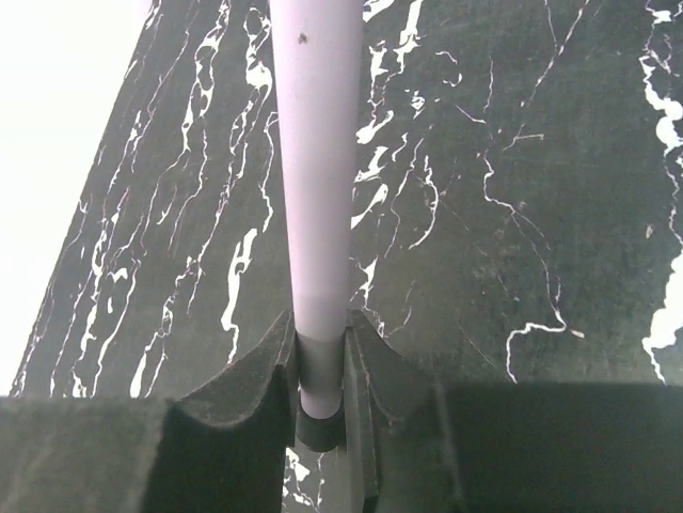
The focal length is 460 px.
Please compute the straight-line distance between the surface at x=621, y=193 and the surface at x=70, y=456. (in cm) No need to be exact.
Roughly 16 cm
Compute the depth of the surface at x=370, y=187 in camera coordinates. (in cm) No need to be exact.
Roughly 20 cm
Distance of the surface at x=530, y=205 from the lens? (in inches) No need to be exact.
Roughly 6 in
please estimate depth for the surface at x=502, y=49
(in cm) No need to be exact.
Roughly 19 cm
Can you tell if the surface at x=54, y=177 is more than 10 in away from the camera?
Yes
